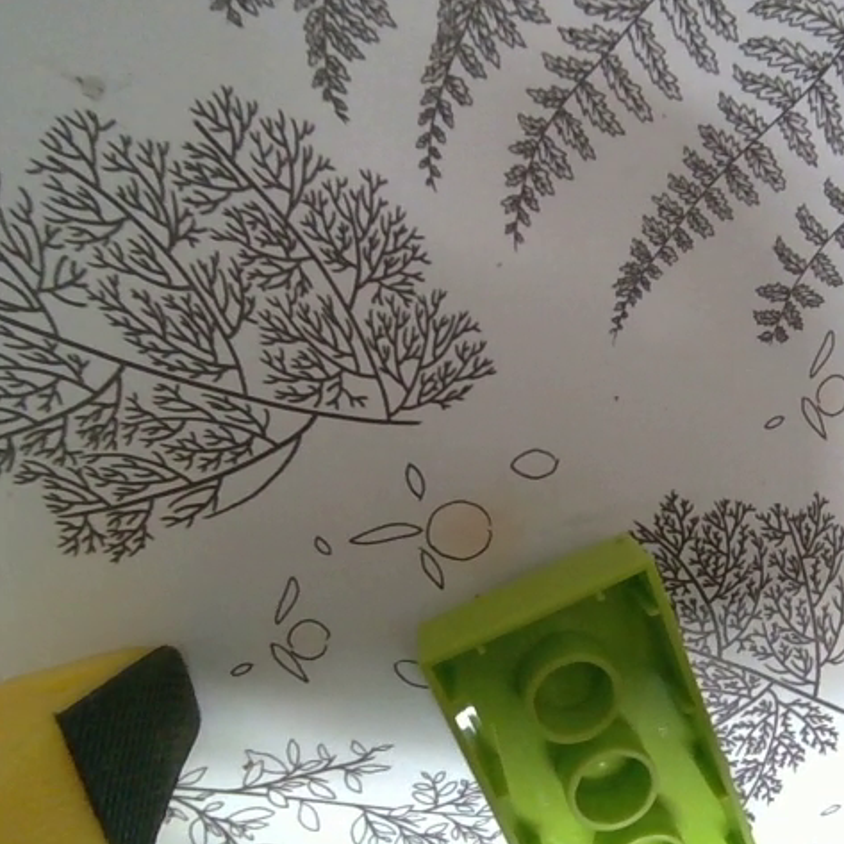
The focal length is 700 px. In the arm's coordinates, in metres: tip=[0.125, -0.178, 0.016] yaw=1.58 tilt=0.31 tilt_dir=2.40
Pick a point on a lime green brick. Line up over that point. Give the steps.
Lime green brick: pixel (561, 677)
Going straight down, the gripper lands at: (522, 672)
Gap right in the image ≈ 0.006 m
Gap up in the image ≈ -0.001 m
Image right, in the arm's axes = (cos(yaw), sin(yaw)) = (cos(1.58), sin(1.58)) = (-0.009, 1.000)
Image up, in the arm's axes = (-sin(yaw), cos(yaw)) = (-1.000, -0.009)
Move = gap right × image right + gap up × image up = 0.006 × (-0.009, 1.000) + (-0.001) × (-1.000, -0.009) = (0.001, 0.006) m
Goal = tip + move = (0.125, -0.178) + (0.001, 0.006) = (0.126, -0.172) m
Distance to move = √(0.001² + 0.006²) = 0.006 m
Lined up already (within 0.02 m)? 0.006 < 0.02, so yes
